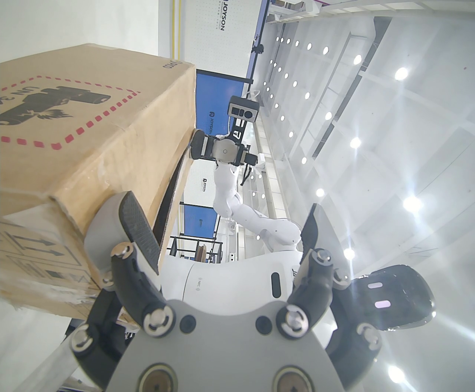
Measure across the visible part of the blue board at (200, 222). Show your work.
Real size ≈ 79.4 cm
Endpoints: (184, 220), (215, 224)
Size in pixels = √((215 − 184)² + (224 − 220)²) = 31 px
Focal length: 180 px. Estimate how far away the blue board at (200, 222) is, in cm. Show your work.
Depth = focal length × real size ÷ size in pixels = 180 × 79.4 ÷ 31 = 461.0 cm
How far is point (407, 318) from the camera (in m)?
0.41
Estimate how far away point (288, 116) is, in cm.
644.7
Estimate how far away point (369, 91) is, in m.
3.97
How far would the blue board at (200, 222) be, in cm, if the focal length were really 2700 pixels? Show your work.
Depth = focal length × real size ÷ size in pixels = 2700 × 79.4 ÷ 31 = 6915.5 cm
